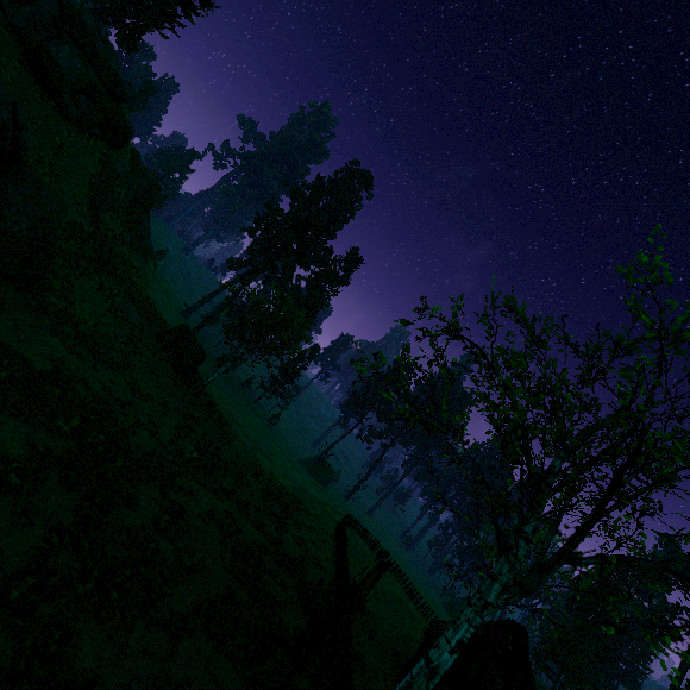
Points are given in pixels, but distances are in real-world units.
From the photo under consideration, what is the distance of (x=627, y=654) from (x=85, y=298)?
107854 mm

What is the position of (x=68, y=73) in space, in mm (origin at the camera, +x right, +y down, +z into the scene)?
(-14922, -14691, 20991)

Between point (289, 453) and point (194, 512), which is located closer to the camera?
point (194, 512)

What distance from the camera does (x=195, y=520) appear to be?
14.9 m

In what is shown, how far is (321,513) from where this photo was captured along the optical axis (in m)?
38.5

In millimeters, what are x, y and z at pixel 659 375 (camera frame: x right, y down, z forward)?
(9039, 876, 10601)

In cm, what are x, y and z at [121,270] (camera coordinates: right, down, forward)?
(-1638, -547, 2862)

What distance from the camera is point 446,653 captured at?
10348 mm

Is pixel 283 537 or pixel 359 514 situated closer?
pixel 283 537

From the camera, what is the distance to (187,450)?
20020 mm

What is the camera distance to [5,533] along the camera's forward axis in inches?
341

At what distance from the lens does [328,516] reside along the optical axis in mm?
38805

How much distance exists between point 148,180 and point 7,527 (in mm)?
35516

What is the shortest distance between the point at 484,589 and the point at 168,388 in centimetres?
2032

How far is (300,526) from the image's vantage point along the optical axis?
27.8 metres

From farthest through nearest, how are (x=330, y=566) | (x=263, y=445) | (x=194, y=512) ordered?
(x=263, y=445), (x=330, y=566), (x=194, y=512)

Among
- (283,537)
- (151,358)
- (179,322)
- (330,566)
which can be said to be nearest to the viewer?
(283,537)

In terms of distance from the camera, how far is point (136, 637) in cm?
922

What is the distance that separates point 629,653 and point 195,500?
9688cm

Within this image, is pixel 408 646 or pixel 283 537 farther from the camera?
pixel 408 646

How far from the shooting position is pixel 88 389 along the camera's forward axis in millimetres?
15776

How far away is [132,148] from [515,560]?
1526 inches

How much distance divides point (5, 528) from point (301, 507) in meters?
28.2
